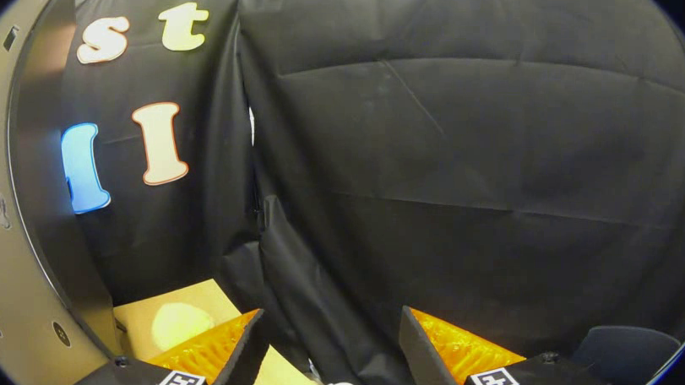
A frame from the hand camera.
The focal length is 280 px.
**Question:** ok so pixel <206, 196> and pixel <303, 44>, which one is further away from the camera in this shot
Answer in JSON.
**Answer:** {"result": "pixel <206, 196>"}

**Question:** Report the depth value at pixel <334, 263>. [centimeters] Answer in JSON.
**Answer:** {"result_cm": 76.6}

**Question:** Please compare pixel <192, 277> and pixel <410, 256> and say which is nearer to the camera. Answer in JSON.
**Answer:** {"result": "pixel <410, 256>"}

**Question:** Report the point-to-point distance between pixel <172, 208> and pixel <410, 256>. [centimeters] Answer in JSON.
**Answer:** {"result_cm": 76.1}

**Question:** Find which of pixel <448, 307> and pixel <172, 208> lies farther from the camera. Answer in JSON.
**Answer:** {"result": "pixel <172, 208>"}

